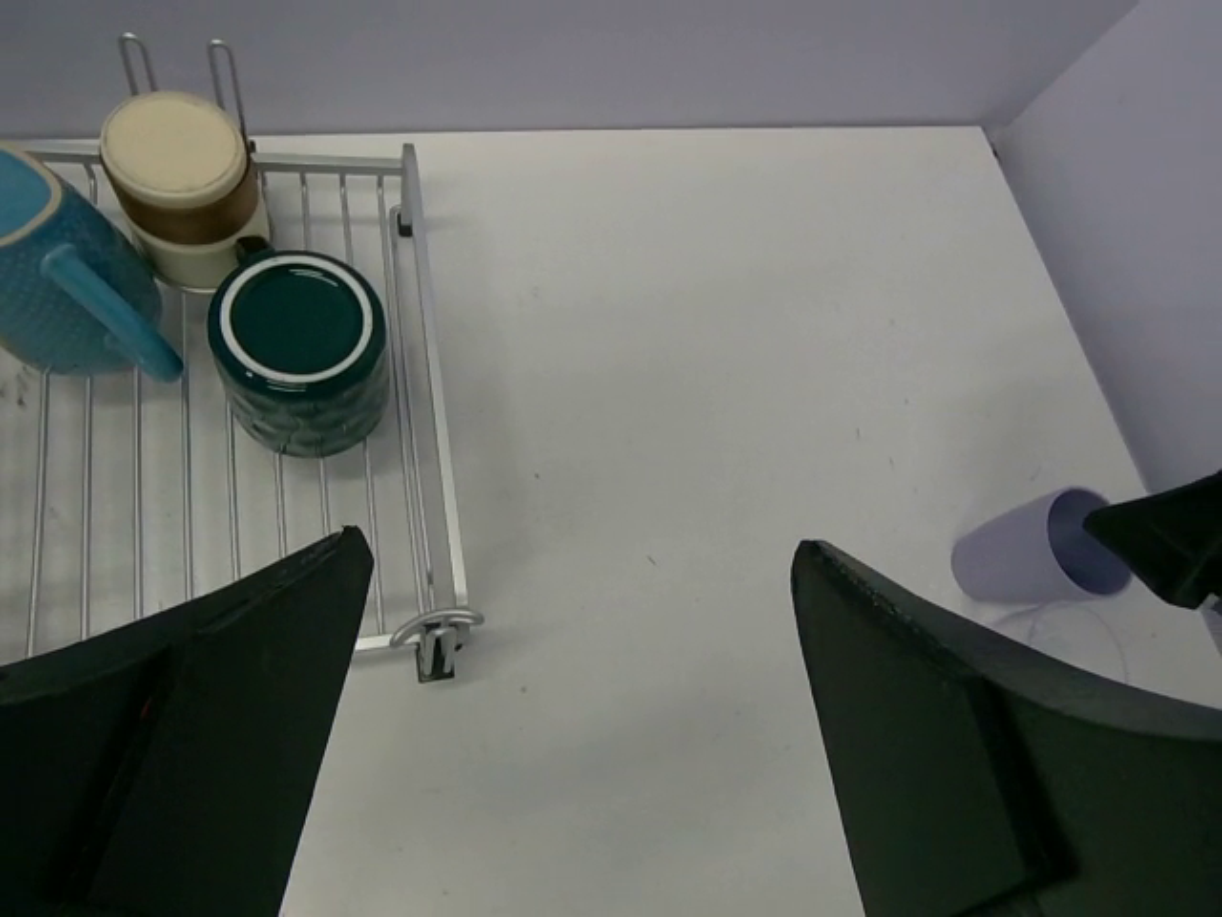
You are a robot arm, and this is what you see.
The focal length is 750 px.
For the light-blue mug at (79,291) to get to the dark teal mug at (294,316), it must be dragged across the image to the right.
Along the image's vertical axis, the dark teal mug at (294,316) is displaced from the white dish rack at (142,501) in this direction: up.
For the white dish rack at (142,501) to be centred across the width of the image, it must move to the right.
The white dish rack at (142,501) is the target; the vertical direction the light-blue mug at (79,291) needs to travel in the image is down.
